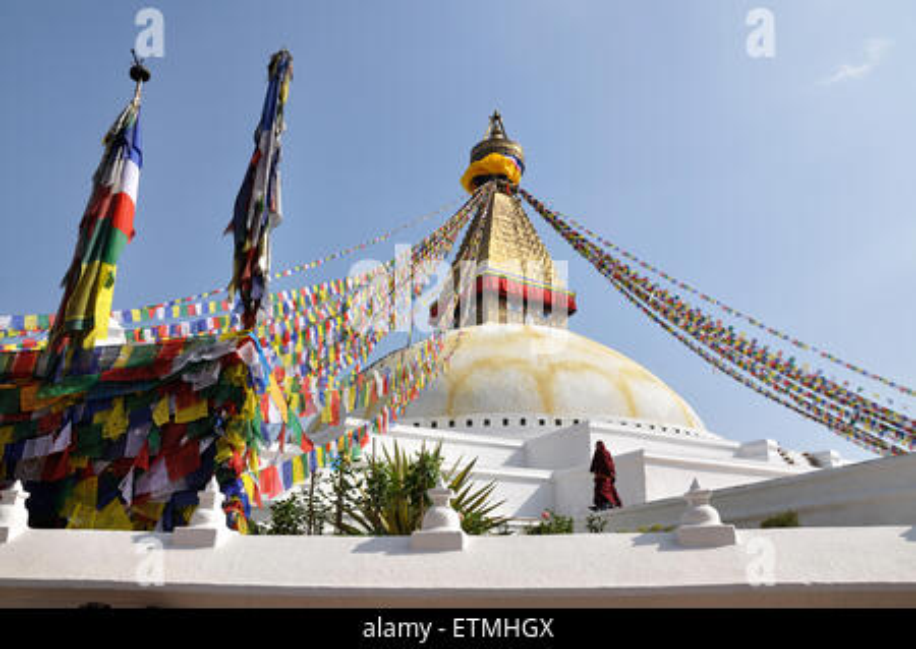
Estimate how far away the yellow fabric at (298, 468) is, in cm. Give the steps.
Endpoints: (297, 455), (301, 482)
Physical size ≈ 30.7 cm
Size in the image = √((301 − 297)² + (482 − 455)²) = 27 px
Focal length ≈ 730 px
Distance from the camera = focal length × physical size / size in the image = 730 × 30.7 / 27 = 830.0 cm
